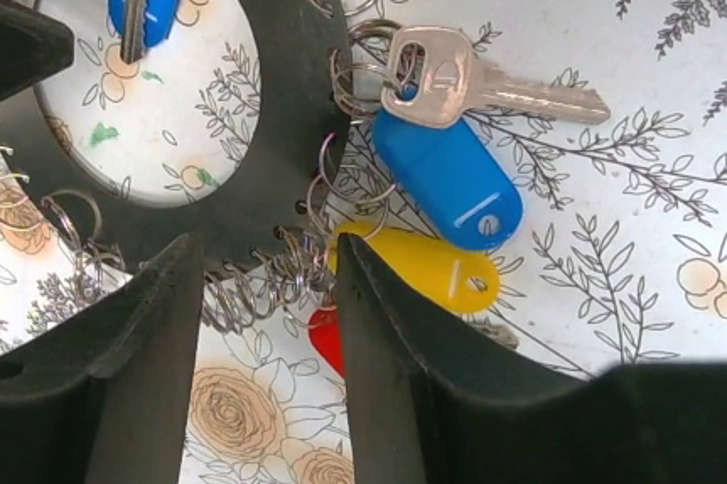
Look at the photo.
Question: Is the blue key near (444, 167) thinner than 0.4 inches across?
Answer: Nope

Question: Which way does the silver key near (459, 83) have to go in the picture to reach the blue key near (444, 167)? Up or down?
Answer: Down

